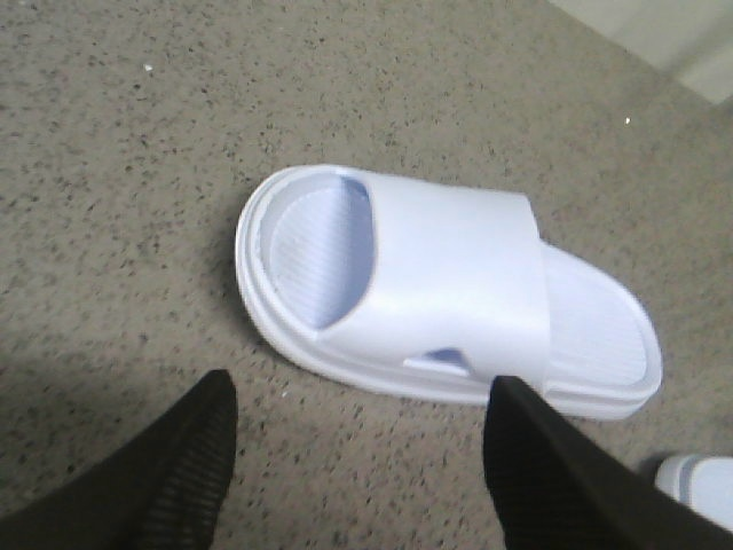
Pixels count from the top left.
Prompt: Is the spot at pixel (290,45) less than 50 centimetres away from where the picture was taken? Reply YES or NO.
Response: YES

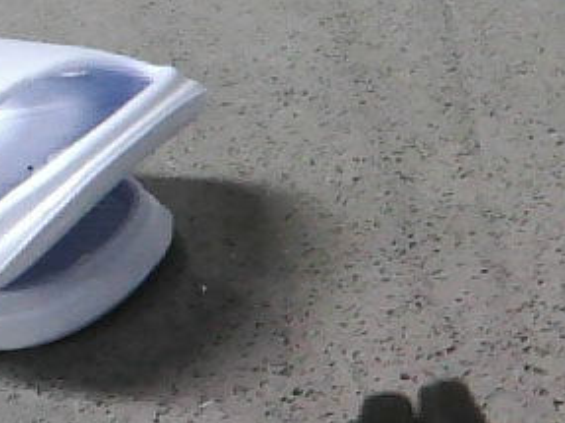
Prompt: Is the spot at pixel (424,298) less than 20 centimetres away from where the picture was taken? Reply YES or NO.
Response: NO

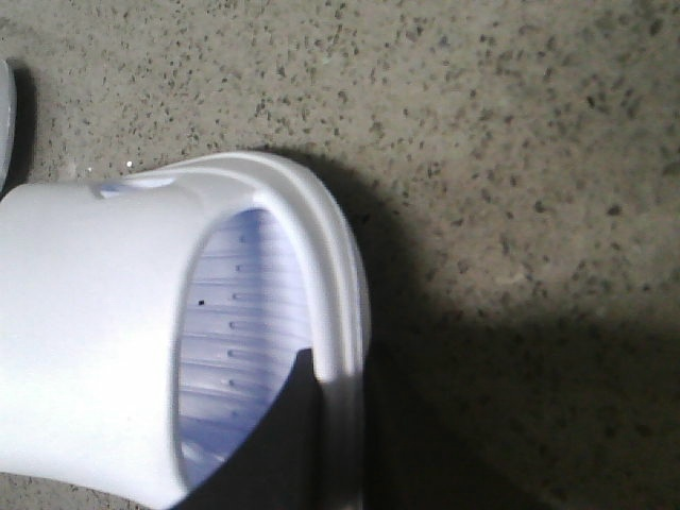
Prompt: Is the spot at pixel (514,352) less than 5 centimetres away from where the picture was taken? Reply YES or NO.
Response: NO

